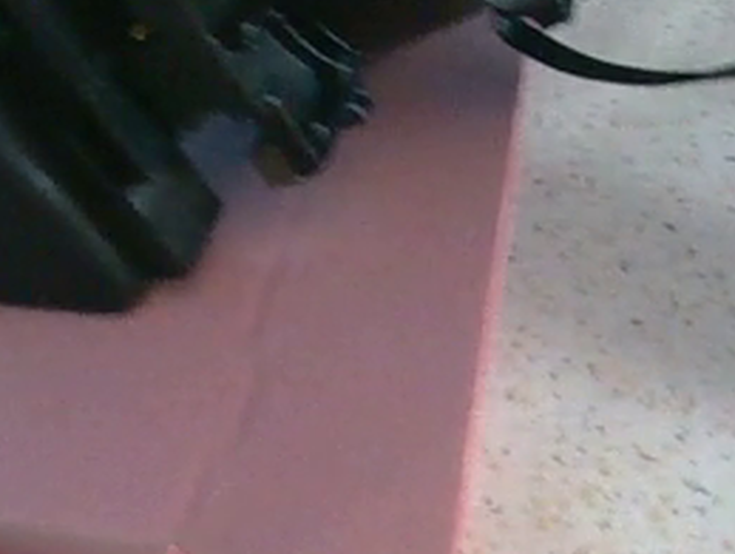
The distance from the camera to the spot at pixel x=282, y=191 comes out to 21.7 centimeters.
The z-distance from the camera to the spot at pixel x=597, y=254 is 35.5 centimeters.
The extra depth of the spot at pixel x=571, y=197 over the spot at pixel x=259, y=419 is 18.6 centimeters.
The spot at pixel x=114, y=365 is at a depth of 19.4 centimeters.
